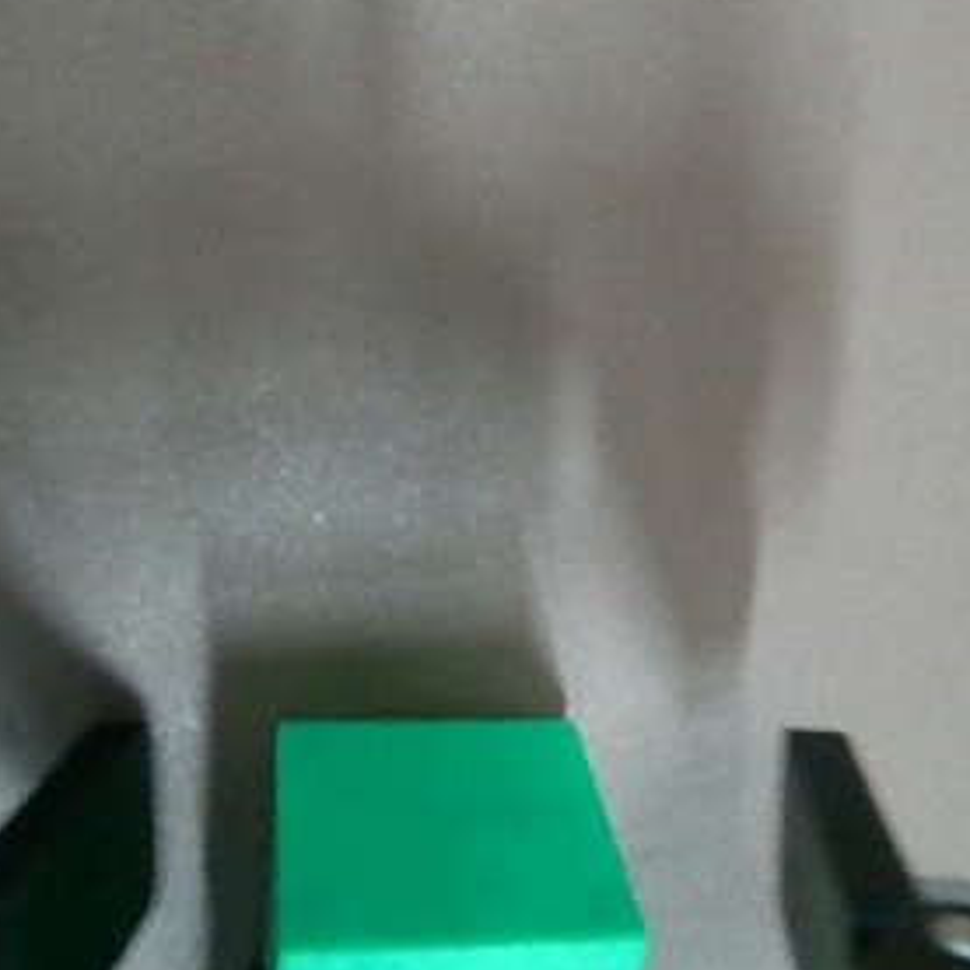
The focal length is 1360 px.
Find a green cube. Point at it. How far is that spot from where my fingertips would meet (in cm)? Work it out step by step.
Where the fingertips would meet: at (458, 839), depth ≈ 16.4 cm
Green cube: at (453, 943), depth ≈ 12.7 cm
Forward = object depth - fingertip depth = 12.7 - 16.4 = -3.7 cm
Right of the fingertips ≈ 0.2 cm
Down from the fingertips ≈ -0.4 cm
Straight-line distance = sqrt(forward^2 + right^2 + down^2) = sqrt((-3.7)^2 + 0.2^2 + (-0.4)^2) = 3.7 cm
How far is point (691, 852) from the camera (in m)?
0.17
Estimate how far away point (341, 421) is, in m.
0.14
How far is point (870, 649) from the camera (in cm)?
17.0
